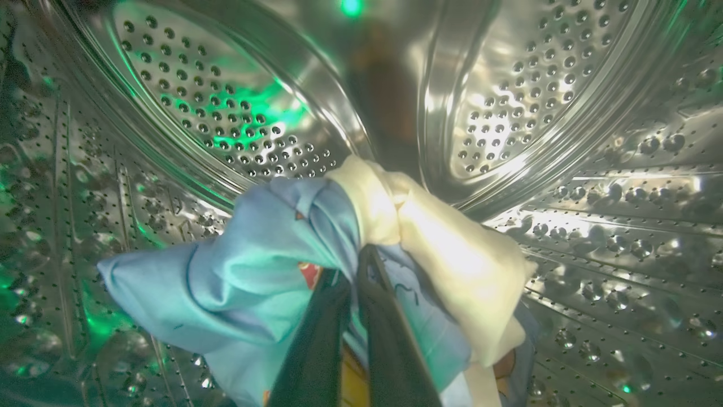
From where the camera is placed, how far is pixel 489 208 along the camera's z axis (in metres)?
0.269
